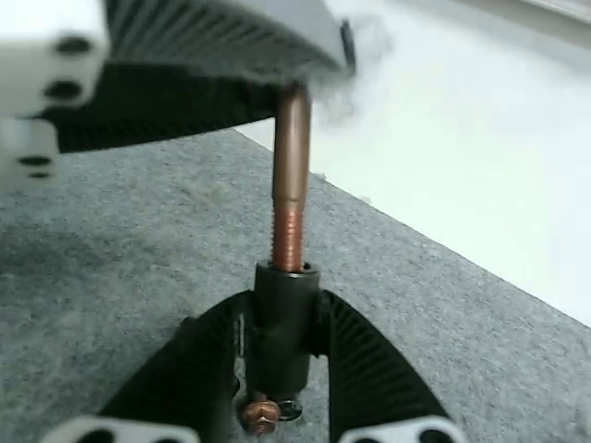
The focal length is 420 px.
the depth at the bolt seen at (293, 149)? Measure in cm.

About 11.3cm.

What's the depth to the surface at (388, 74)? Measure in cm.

About 43.5cm.

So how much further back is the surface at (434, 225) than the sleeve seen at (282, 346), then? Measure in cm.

About 34.5cm.

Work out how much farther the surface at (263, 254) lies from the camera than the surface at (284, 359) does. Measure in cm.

About 23.2cm.

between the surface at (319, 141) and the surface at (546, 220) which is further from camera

The surface at (319, 141).

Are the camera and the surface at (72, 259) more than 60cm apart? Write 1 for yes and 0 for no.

0

